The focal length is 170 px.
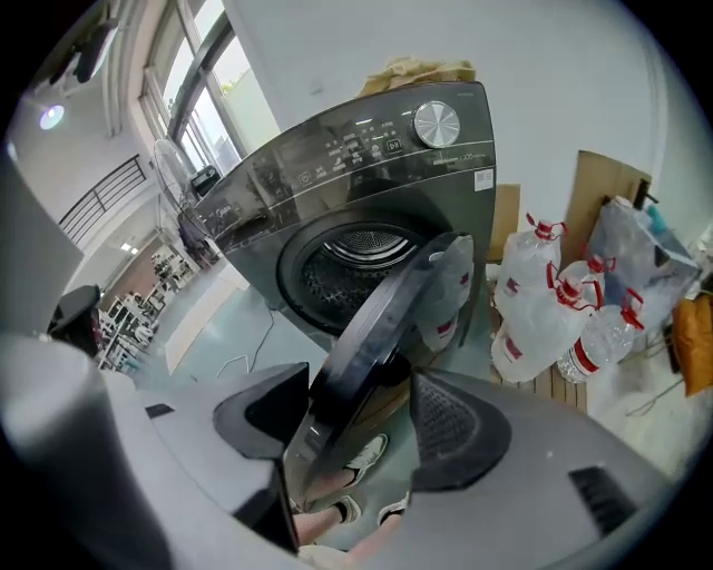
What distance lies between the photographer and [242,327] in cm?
130.9

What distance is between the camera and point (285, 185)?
9.35 inches

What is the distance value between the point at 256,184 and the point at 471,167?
35.4 centimetres

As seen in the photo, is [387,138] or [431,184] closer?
[387,138]

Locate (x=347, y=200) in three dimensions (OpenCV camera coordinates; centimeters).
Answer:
(-1.9, -13.2, 25.5)

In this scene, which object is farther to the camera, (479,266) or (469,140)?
(479,266)

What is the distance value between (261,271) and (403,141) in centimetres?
39.8

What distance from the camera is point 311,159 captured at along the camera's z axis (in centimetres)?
21.1

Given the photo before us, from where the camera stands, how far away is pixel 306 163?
0.214 meters

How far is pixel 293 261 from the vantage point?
1.216ft

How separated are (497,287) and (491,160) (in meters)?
0.799

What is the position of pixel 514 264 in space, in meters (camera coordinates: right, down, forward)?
(0.683, -0.080, 0.582)

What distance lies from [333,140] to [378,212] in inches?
5.09

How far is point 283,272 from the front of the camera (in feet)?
1.288

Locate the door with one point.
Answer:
(384, 324)

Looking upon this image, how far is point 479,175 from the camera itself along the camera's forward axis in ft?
0.697

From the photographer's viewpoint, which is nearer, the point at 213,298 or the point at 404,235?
the point at 404,235

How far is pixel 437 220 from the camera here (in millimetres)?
274
